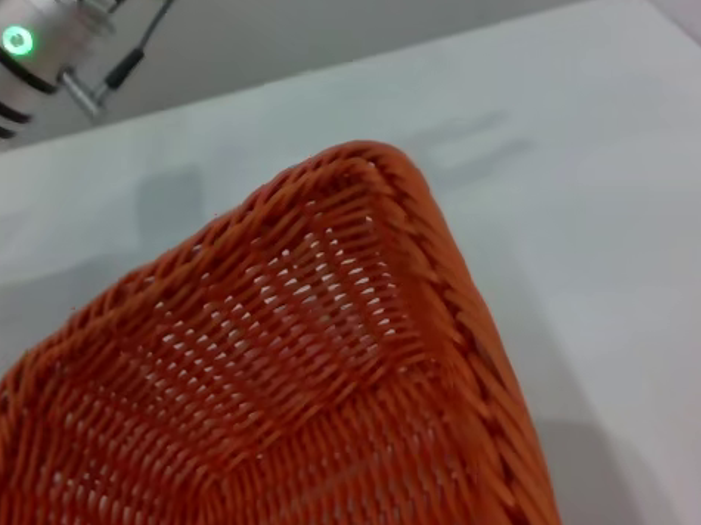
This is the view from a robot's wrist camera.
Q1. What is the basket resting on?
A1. The basket is resting on a white table.

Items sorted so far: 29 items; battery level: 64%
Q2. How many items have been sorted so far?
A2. 29 items have been sorted so far.

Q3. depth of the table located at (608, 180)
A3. The distance from the camera to the table located at (608, 180) is 0.569 m.

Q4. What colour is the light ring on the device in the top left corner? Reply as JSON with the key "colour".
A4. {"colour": "green"}

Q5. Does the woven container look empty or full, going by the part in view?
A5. Empty

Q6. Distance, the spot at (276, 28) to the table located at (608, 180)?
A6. The vector from the spot at (276, 28) to the table located at (608, 180) has a length of 0.433 m.

